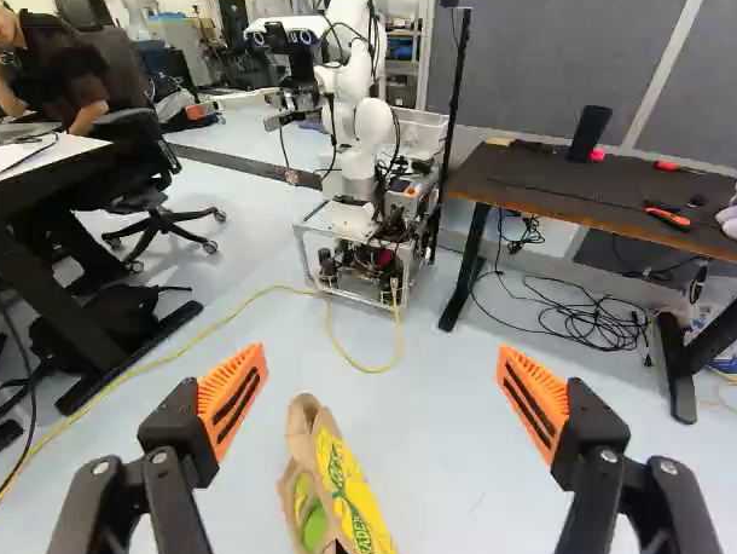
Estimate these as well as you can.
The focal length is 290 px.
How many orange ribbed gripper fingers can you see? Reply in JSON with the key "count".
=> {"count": 2}
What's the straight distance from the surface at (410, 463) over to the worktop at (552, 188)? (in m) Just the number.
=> 0.94
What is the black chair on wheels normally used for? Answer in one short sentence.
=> It is used for sitting on, usually while working at a desk.
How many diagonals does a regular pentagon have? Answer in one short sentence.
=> A regular pentagon has five diagonals.
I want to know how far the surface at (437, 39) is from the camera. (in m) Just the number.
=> 1.24
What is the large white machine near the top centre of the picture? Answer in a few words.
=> A robot arm
